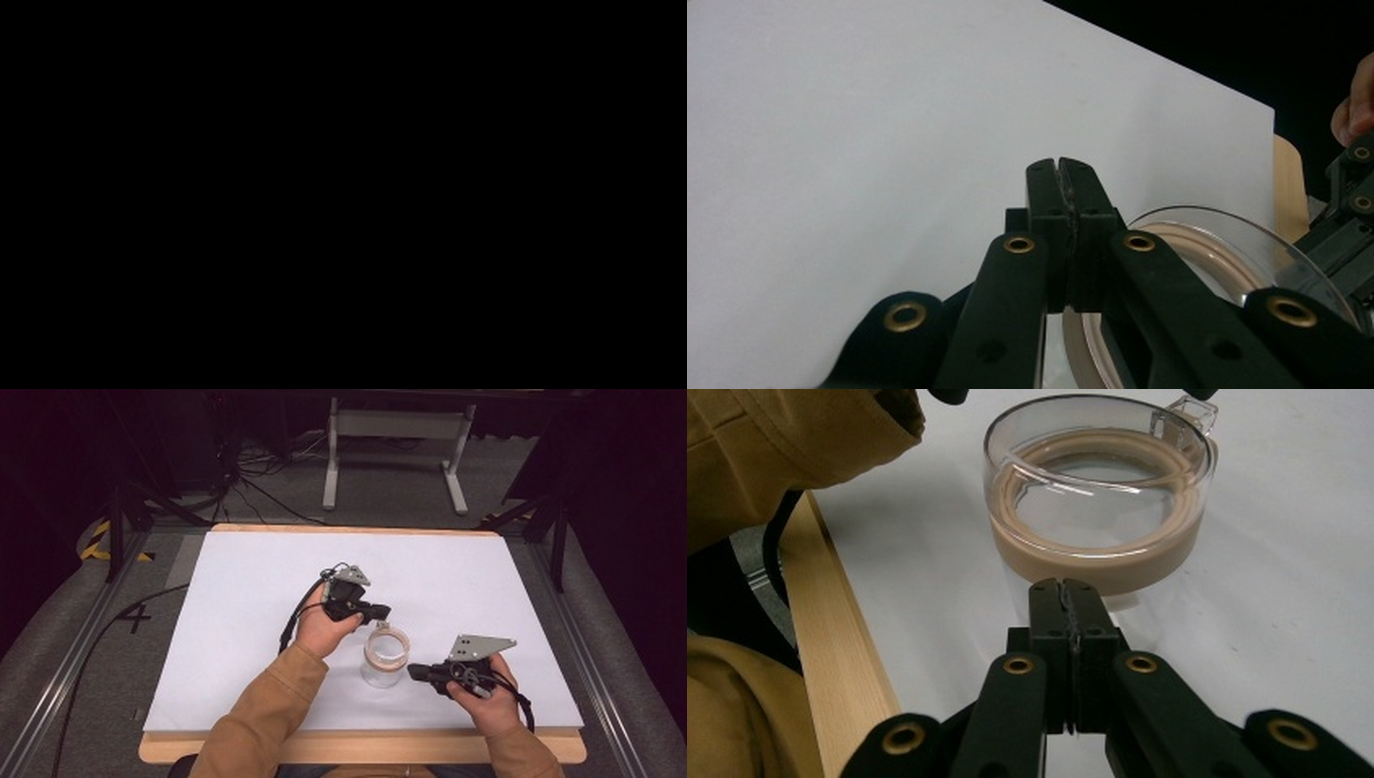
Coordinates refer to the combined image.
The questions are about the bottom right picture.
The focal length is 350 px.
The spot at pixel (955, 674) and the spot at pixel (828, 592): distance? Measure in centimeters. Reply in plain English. As the crow flies, the spot at pixel (955, 674) to the spot at pixel (828, 592) is 11.7 cm.
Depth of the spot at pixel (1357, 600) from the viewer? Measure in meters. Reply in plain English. Relative to the camera, the spot at pixel (1357, 600) sits at a depth of 0.188 m.
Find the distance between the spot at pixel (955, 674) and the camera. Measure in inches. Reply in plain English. The distance between the lens and the spot at pixel (955, 674) is 7.5 in.
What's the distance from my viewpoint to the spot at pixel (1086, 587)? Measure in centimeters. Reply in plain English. Along the camera's viewing axis, the spot at pixel (1086, 587) is 10.4 cm out.
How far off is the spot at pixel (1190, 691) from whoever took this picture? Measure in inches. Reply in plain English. The spot at pixel (1190, 691) sits 2.4 in from the camera.
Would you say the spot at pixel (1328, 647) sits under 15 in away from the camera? Yes.
